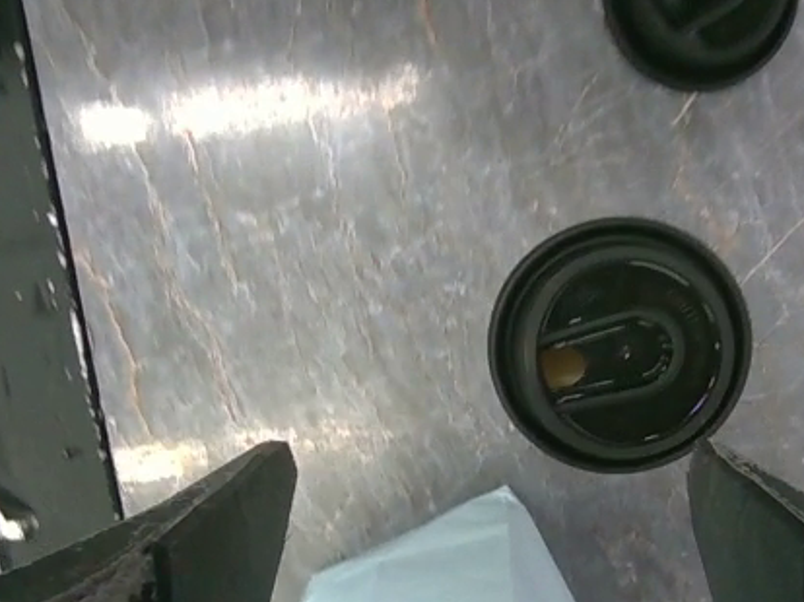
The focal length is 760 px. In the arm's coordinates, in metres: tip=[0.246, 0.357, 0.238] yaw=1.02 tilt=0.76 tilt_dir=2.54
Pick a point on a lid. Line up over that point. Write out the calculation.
Lid: at (622, 346)
Going straight down, the gripper lands at: (472, 355)
Gap right in the image ≈ 0.048 m
Gap up in the image ≈ 0.014 m
Image right, in the arm's axes = (cos(yaw), sin(yaw)) = (cos(1.02), sin(1.02)) = (0.523, 0.852)
Image up, in the arm's axes = (-sin(yaw), cos(yaw)) = (-0.852, 0.523)
Move = gap right × image right + gap up × image up = 0.048 × (0.523, 0.852) + 0.014 × (-0.852, 0.523) = (0.013, 0.048) m
Target = tip + move = (0.246, 0.357) + (0.013, 0.048) = (0.259, 0.405) m
Length of the move = √(0.013² + 0.048²) = 0.050 m
Lined up before the move (within 0.02 m)? 0.050 ≥ 0.02, so no
